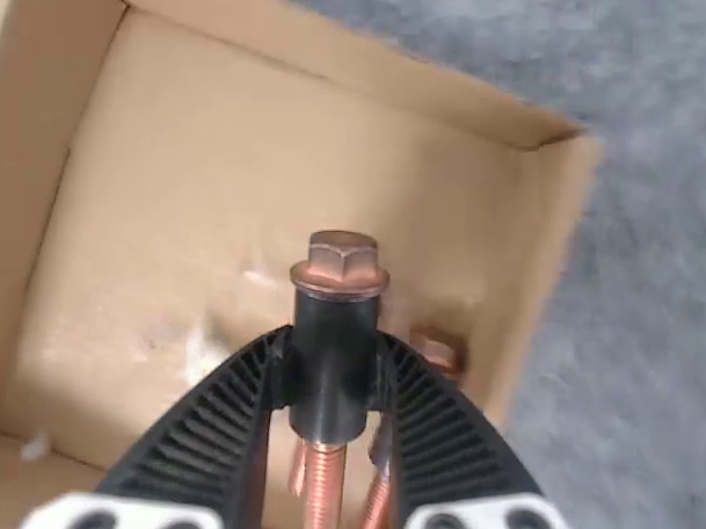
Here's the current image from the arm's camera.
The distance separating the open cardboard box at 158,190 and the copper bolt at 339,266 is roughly 0.104 m.
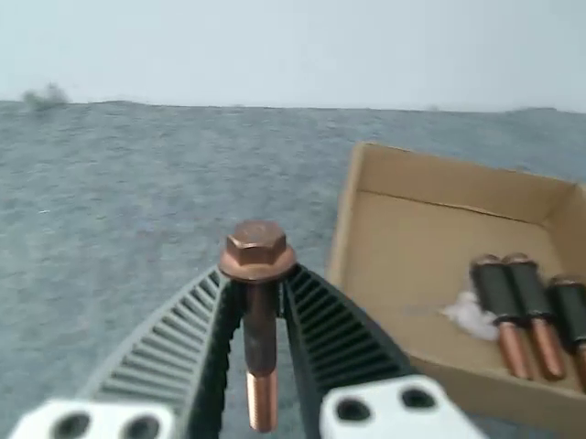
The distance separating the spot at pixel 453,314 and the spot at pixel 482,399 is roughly 0.064 m.
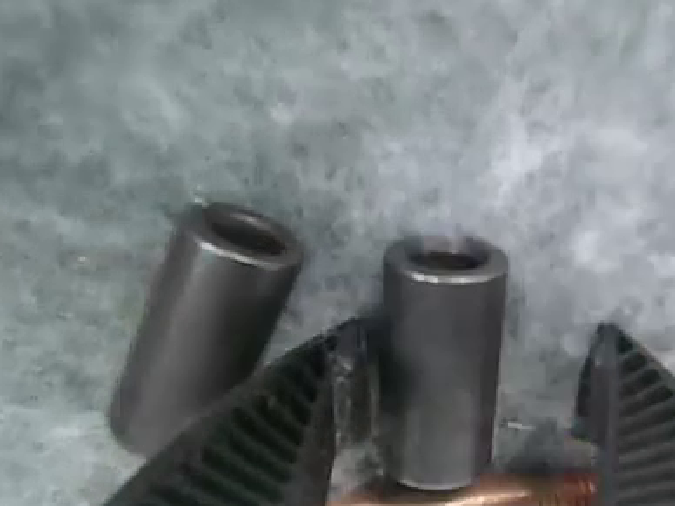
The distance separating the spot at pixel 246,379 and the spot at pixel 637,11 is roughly 0.075 m.
